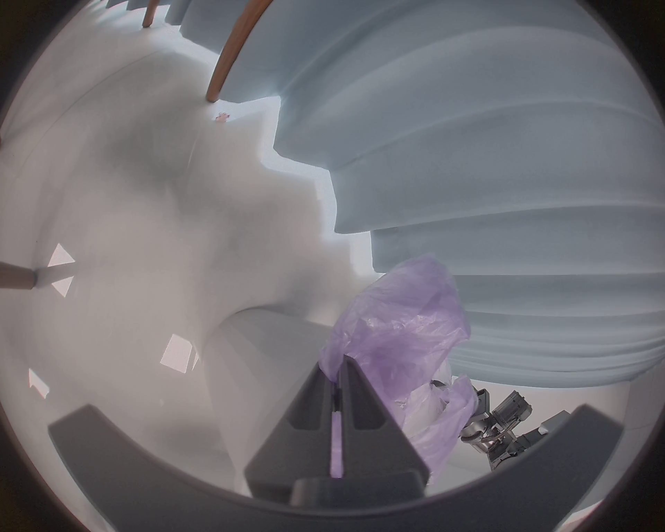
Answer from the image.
Q: camera to pixel 222,180 longer than camera to pixel 486,354?
A: no
Q: Depth of pixel 244,232 from the viewer?
A: 28.6 cm
Q: What's the depth to pixel 415,199?
A: 25.9 cm
